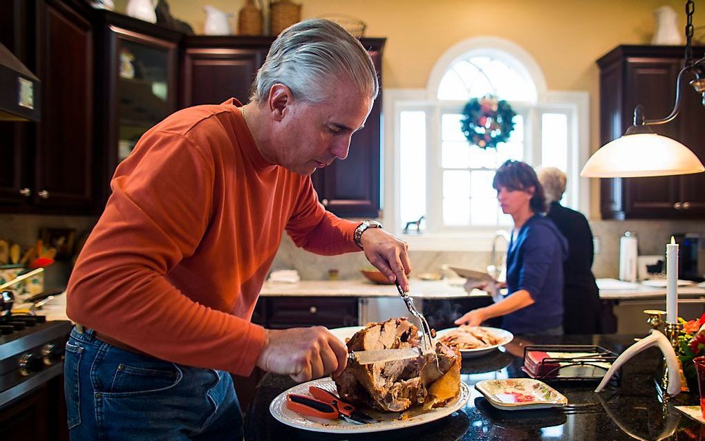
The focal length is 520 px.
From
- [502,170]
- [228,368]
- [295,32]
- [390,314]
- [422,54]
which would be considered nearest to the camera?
[228,368]

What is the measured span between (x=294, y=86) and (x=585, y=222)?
7.44 feet

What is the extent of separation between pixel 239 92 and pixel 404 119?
131 cm

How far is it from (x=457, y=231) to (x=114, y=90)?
266cm

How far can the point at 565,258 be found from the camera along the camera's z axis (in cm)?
266

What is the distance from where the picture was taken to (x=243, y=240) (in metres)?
1.15

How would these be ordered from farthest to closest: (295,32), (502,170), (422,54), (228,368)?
(422,54) > (502,170) > (295,32) > (228,368)

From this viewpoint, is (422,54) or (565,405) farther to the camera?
(422,54)

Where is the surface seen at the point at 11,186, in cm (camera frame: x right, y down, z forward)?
(-161, -16, 246)

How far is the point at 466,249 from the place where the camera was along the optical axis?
398 cm

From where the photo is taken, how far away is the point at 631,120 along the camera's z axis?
3.71 m

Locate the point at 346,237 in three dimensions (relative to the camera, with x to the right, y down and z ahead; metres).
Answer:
(-0.02, 0.05, 1.51)

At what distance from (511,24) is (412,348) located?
358cm

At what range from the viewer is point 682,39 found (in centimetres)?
411

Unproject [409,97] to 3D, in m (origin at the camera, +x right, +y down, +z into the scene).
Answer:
(0.44, -0.95, 4.03)

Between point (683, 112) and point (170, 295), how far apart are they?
4.07 meters

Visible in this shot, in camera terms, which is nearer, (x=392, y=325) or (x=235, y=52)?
(x=392, y=325)

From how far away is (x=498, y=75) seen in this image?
4172mm

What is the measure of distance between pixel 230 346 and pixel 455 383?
0.57m

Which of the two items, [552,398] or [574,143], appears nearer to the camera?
[552,398]

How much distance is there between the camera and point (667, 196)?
3.77 meters

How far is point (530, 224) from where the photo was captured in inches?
97.7

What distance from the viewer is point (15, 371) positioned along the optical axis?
184 cm
